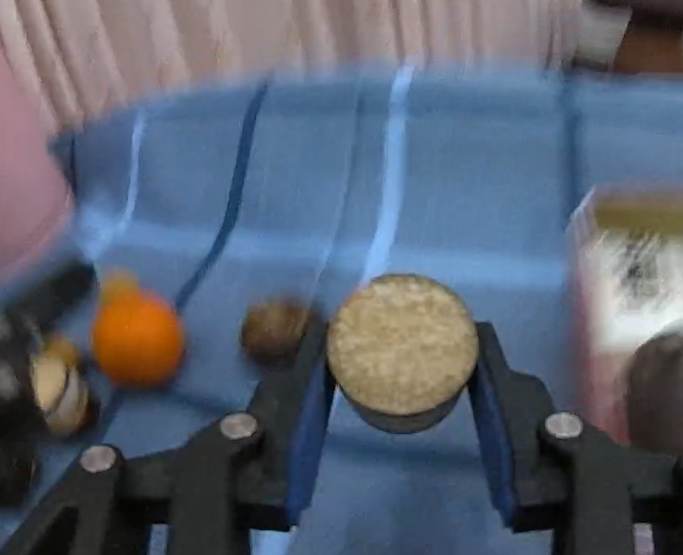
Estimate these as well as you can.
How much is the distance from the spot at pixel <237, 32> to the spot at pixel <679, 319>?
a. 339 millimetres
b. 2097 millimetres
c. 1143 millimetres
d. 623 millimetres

c

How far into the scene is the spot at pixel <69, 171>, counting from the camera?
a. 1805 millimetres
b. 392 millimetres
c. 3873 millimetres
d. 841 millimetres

b

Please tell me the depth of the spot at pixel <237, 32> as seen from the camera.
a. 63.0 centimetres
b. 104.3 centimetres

b

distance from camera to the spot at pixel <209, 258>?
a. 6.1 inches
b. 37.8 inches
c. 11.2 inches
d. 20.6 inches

c

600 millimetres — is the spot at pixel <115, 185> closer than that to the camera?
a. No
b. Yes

b

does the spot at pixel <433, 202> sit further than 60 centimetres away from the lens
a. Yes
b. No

b

